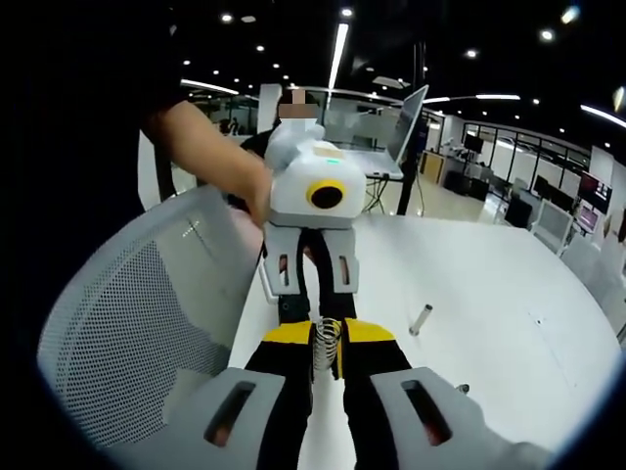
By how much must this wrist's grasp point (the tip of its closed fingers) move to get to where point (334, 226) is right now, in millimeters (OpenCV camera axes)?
(7, -66, 54)

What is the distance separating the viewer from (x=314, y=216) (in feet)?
0.53

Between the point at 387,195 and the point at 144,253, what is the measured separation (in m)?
3.44

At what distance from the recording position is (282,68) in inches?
170.02

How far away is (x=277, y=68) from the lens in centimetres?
428.5

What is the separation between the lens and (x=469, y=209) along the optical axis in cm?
345.6

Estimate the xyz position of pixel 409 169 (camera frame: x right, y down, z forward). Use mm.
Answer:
(300, -211, 640)

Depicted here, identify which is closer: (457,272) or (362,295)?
(362,295)

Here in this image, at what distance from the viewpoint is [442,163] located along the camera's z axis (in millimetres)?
4380

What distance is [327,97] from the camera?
5.15 m

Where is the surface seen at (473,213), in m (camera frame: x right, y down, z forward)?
(2.981, -0.350, 3.250)

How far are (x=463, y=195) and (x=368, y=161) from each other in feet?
16.81

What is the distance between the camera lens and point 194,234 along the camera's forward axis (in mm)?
249

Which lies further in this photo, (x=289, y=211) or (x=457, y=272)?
(x=457, y=272)

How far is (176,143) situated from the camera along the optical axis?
0.22 meters

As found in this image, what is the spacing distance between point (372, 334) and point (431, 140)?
6754mm

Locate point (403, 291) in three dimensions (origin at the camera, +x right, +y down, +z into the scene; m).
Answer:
(0.146, 0.105, 0.337)

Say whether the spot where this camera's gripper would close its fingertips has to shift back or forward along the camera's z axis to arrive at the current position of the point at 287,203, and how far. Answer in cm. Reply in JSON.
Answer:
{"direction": "forward", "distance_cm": 2.4}

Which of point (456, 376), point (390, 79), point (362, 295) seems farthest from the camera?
point (390, 79)

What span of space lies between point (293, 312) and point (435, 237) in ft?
1.71

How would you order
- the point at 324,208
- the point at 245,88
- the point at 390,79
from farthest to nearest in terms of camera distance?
the point at 245,88 > the point at 390,79 > the point at 324,208

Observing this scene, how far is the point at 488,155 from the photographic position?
4.34 m

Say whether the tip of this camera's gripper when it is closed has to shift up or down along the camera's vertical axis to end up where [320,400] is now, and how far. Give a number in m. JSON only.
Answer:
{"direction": "down", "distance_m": 0.122}

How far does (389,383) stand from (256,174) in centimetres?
22.3

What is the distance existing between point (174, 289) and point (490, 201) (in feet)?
20.40

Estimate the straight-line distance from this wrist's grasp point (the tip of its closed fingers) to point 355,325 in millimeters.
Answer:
31

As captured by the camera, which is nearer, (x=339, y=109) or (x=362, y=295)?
(x=362, y=295)
